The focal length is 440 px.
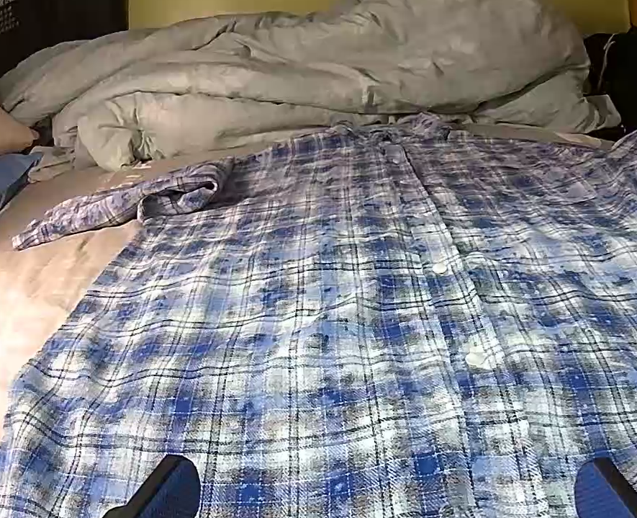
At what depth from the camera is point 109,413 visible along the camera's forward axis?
0.748ft

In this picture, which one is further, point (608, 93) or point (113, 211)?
point (608, 93)

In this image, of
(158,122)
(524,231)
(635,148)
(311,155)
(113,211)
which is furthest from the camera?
(158,122)

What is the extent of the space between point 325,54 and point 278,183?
0.38 m

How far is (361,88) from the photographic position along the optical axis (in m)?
0.74

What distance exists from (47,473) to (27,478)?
0.043 ft

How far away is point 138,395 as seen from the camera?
24.1 centimetres

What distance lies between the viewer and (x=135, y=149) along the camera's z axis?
2.530ft

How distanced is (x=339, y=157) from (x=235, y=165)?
165 millimetres

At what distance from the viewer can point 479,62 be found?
2.306 feet

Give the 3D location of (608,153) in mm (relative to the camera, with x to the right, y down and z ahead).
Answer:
(348, -146, 452)

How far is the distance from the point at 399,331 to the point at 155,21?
3.764ft

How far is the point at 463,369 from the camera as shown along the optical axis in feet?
0.74

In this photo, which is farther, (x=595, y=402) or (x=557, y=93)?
(x=557, y=93)

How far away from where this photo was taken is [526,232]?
0.35 meters

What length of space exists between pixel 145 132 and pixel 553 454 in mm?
807

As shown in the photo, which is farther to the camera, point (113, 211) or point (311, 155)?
point (311, 155)

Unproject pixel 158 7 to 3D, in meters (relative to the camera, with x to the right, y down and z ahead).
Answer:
(-0.449, -0.689, 1.004)

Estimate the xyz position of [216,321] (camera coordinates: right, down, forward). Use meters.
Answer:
(-0.072, 0.042, 0.302)

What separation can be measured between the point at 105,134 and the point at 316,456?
0.77 m

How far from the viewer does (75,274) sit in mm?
412

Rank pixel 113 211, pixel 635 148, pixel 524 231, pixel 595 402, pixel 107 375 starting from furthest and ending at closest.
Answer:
pixel 113 211 > pixel 635 148 > pixel 524 231 > pixel 107 375 > pixel 595 402

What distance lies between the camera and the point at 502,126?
0.75 meters
